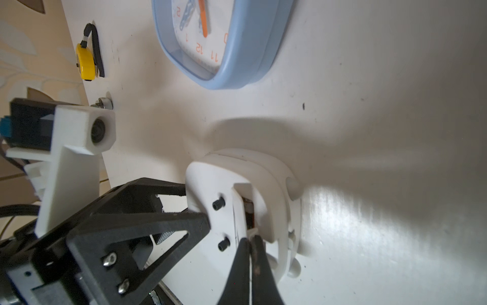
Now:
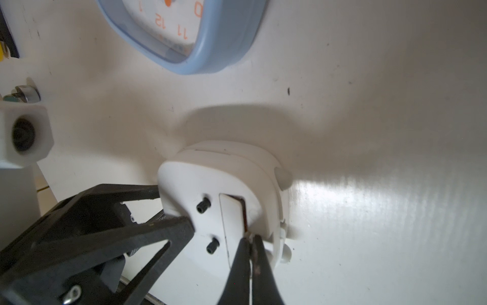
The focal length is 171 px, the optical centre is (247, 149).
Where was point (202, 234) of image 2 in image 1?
[216, 232]
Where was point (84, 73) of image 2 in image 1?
[144, 89]
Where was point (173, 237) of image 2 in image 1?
[191, 229]
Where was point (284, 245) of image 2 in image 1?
[294, 259]
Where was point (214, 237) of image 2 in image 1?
[226, 236]
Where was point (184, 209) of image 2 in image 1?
[203, 205]
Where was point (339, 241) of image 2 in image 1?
[353, 265]
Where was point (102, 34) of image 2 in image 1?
[160, 59]
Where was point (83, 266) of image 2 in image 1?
[121, 236]
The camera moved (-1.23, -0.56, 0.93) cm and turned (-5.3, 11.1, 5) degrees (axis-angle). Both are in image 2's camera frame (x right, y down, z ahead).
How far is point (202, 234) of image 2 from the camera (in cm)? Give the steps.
In image 1: (216, 232)
Lens distortion: small, but non-square pixels can throw off triangulation
Depth by eye ≈ 11.9 cm
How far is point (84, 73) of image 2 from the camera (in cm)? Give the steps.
In image 1: (144, 89)
Lens distortion: small, but non-square pixels can throw off triangulation
Depth by eye ≈ 17.9 cm
